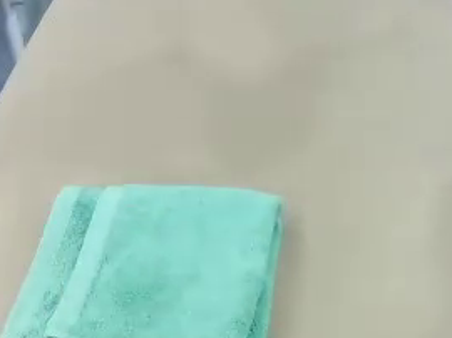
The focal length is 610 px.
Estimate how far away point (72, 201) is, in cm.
53.7
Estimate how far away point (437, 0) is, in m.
0.79
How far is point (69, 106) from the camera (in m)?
0.65
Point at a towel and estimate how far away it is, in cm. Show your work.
Position in the image: (154, 280)
Edge pixels: (29, 268), (273, 289)
Span in the image = sqrt((273 - 29)**2 + (289 - 268)**2) = 245 px
True span ~ 19.8 cm
Depth = focal length * true span / span in the image = 610 * 19.8 / 245 = 49.3 cm
